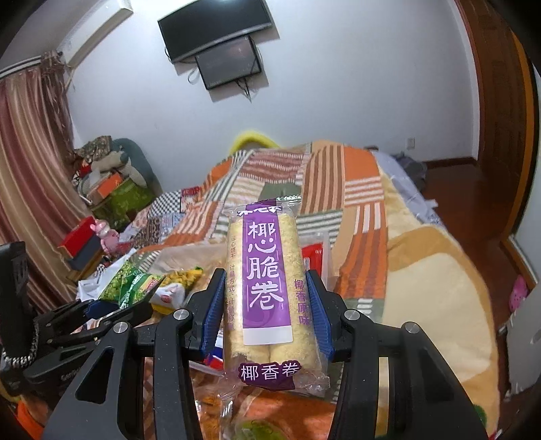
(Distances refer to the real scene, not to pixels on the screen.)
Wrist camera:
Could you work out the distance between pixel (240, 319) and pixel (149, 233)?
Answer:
106.4cm
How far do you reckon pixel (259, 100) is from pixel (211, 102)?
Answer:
34.4cm
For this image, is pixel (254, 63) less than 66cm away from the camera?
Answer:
no
